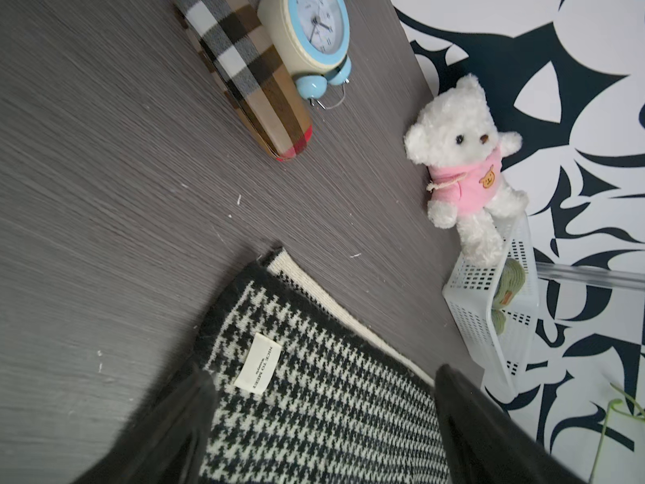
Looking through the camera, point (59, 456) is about twenty centimetres away.
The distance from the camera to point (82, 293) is twenty centimetres.
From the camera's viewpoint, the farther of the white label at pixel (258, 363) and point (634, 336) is point (634, 336).
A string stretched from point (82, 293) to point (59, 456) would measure eleven centimetres.
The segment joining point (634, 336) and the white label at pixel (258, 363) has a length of ninety-three centimetres.
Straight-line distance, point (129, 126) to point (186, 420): twenty-two centimetres.
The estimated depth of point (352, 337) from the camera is thirty-nine centimetres.
